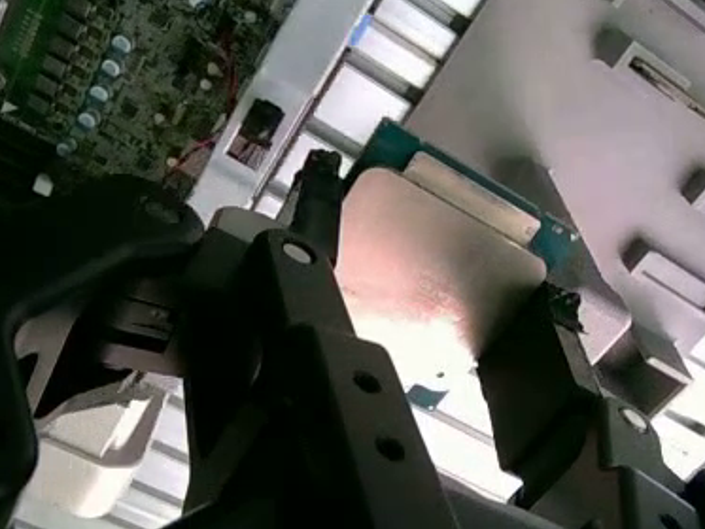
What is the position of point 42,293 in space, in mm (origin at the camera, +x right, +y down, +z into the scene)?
(-35, 3, 85)

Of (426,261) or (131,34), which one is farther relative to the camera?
(131,34)

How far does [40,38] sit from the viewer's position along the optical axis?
349 mm

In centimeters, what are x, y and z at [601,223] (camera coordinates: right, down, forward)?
(13.4, -2.1, 40.0)

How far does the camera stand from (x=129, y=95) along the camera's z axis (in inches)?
14.19

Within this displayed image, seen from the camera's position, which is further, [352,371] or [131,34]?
[131,34]

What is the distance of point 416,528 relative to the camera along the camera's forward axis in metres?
0.068

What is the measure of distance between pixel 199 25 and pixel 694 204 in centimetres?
25.8

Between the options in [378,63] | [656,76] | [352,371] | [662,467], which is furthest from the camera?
[378,63]

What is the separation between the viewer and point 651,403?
0.415 metres

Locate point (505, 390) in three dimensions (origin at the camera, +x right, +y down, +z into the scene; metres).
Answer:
(0.029, 0.024, 0.142)

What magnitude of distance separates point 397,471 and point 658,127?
1.141ft

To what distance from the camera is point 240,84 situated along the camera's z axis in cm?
35.0

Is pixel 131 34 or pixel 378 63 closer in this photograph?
pixel 131 34

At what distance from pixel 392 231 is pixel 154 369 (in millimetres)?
53

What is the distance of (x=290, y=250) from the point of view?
111mm

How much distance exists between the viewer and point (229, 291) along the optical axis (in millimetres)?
107

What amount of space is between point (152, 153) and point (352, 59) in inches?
4.26

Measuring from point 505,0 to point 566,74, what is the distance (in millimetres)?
46

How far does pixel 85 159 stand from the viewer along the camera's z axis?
14.75 inches

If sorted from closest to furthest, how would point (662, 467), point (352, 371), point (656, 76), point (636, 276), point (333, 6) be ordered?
point (352, 371), point (662, 467), point (333, 6), point (656, 76), point (636, 276)

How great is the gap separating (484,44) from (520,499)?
11.07 inches

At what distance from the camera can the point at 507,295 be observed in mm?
146
